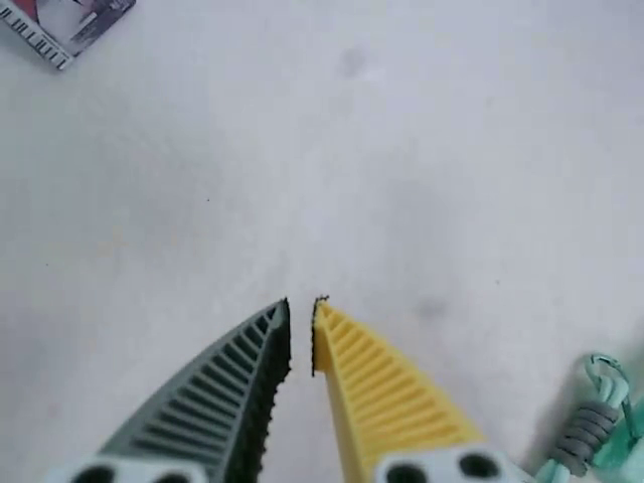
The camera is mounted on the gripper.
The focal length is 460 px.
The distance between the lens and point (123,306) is 17 cm.
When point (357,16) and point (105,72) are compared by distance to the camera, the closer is point (105,72).
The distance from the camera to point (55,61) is 18 cm.
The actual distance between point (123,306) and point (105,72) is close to 9 cm.
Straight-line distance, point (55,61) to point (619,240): 28 cm.
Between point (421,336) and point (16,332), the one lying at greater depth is point (421,336).
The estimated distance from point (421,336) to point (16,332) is 16 cm.
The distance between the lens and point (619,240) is 24 cm.
